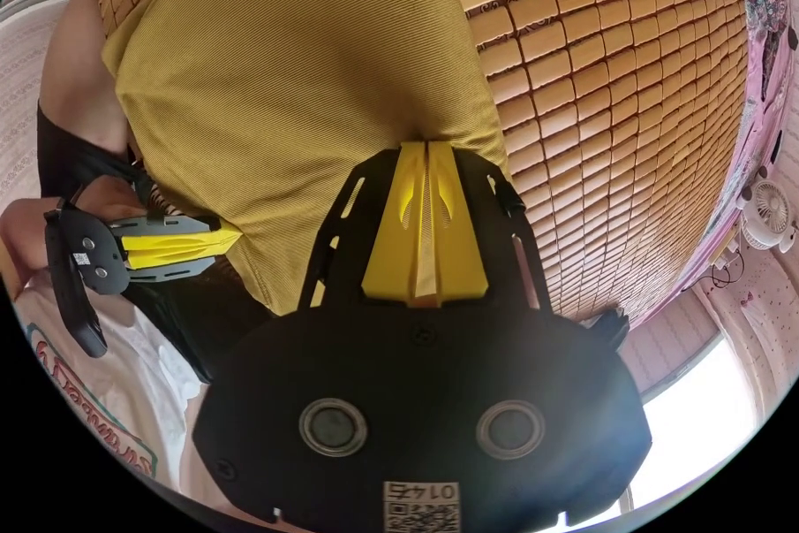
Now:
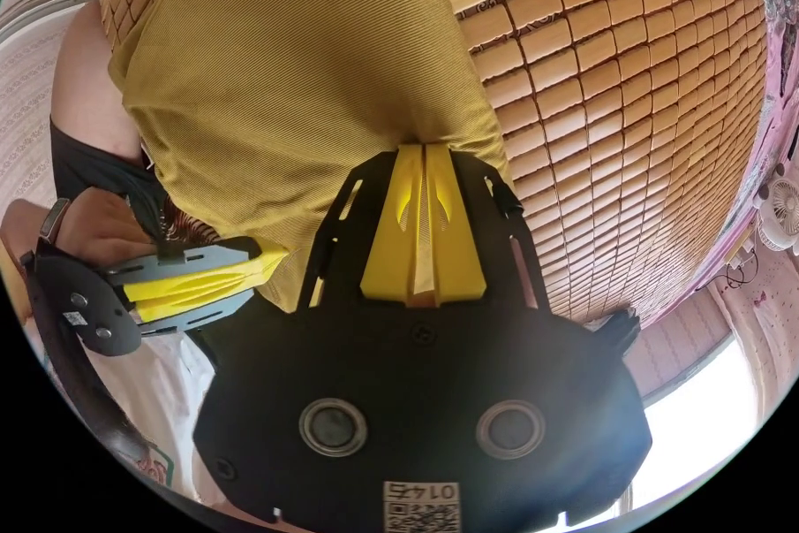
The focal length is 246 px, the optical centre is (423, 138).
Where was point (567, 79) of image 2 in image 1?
[561, 79]
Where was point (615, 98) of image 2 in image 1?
[604, 98]
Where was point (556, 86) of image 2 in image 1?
[551, 84]
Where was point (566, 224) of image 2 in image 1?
[558, 220]
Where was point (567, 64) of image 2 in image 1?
[561, 65]
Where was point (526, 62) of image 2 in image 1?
[524, 61]
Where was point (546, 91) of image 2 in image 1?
[541, 89]
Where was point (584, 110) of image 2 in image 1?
[576, 109]
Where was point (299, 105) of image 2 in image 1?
[307, 93]
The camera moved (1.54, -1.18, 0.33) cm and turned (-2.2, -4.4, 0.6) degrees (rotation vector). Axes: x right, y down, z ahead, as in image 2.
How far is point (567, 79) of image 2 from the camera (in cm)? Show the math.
Same point in image 1: (561, 79)
Lens distortion: too large to triangulate
Estimated depth ≈ 16.1 cm
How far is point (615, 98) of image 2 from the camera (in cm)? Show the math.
Same point in image 1: (604, 98)
Lens distortion: too large to triangulate
Estimated depth ≈ 16.5 cm
